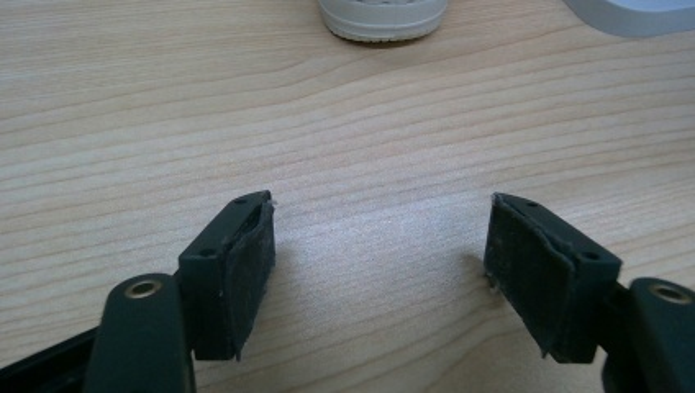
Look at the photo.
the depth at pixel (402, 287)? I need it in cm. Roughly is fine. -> 10cm
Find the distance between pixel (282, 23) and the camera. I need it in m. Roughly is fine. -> 0.16m
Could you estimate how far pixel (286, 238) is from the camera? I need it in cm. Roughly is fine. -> 11cm
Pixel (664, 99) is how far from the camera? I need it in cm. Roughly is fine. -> 14cm
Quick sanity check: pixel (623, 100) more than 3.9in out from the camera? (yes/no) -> yes
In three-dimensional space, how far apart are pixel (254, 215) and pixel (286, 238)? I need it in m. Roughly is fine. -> 0.03m
